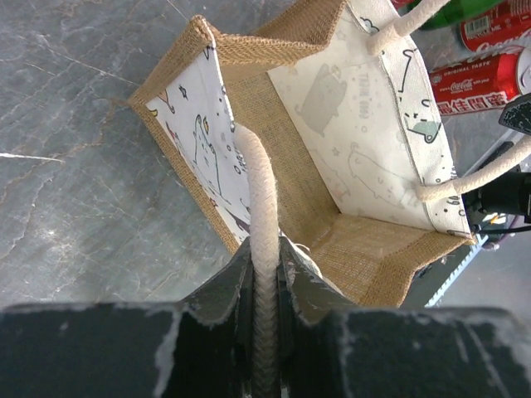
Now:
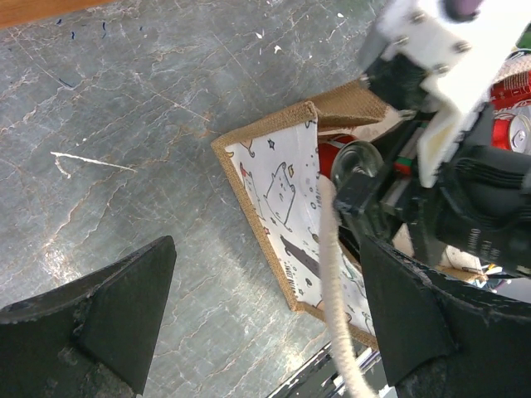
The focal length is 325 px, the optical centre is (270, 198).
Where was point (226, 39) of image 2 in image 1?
out of view
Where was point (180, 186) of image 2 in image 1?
[122, 172]
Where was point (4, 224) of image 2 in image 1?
out of view
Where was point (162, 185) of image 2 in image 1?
[99, 174]
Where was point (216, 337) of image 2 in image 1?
hidden
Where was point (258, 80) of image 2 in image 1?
hidden
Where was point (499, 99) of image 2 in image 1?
[504, 28]
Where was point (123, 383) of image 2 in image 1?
on the gripper
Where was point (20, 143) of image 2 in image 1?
out of view
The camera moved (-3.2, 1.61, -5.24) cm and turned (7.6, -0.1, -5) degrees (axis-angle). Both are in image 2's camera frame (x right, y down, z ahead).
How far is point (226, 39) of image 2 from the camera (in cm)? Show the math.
In image 1: out of view, so can't triangulate
Depth ≈ 34.2 cm
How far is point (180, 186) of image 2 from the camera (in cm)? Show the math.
In image 1: (122, 172)
Lens distortion: small
With the camera's turn undone = (122, 172) rotated by (-7.6, 0.1, 5) degrees = (124, 202)
Shift in x = 124 - 180 = -56 px
Pixels from centre = 124 - 270 = -146 px
Depth = (focal length × move right - pixels from centre × move ahead) / shift = (325 × (-3.2) - (-146) × (-5.24)) / (-56) = (-1040 - 765.04) / (-56) = -1805.04 / (-56) = 32.2 cm
